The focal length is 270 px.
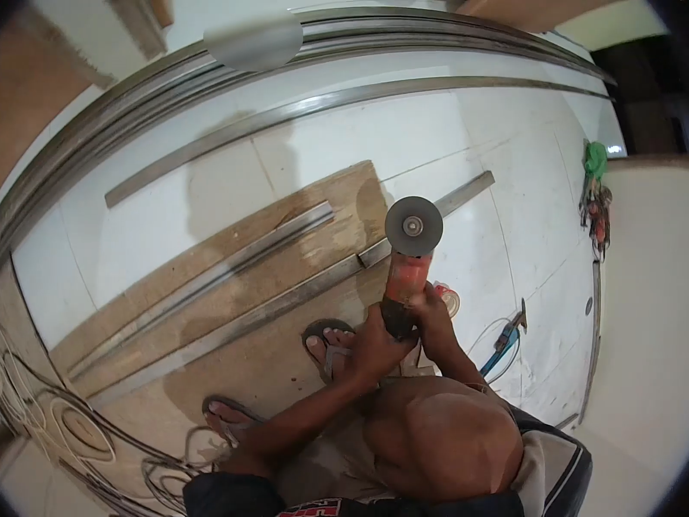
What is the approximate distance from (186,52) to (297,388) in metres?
0.73

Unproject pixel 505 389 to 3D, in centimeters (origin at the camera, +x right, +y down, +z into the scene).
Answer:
(58.7, 46.9, 74.1)

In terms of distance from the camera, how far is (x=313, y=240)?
0.50 metres

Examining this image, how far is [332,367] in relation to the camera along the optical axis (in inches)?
19.62

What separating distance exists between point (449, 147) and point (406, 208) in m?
0.32

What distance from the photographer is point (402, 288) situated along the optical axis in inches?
16.39

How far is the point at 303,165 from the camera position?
487 millimetres

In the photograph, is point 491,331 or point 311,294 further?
point 491,331

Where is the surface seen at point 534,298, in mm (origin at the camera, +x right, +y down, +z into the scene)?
(634, 130, 709)

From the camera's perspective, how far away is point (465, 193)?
0.58 metres

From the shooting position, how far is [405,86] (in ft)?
1.69

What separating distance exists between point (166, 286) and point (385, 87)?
0.63 metres

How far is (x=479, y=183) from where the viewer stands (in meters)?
0.59

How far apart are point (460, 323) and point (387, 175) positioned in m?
0.41

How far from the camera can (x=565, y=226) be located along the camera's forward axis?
0.73m

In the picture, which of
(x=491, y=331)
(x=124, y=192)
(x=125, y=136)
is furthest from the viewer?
(x=491, y=331)

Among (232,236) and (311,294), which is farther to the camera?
(311,294)

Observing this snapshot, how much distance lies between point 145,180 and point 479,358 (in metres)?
0.96

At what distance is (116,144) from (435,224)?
57.8cm

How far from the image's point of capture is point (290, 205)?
0.48m

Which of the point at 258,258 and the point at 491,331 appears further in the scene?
the point at 491,331

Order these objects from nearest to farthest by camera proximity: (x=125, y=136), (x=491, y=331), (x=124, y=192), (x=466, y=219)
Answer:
(x=125, y=136) → (x=124, y=192) → (x=466, y=219) → (x=491, y=331)

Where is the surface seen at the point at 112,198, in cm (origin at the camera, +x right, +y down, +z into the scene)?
(-46.7, -12.4, 37.1)
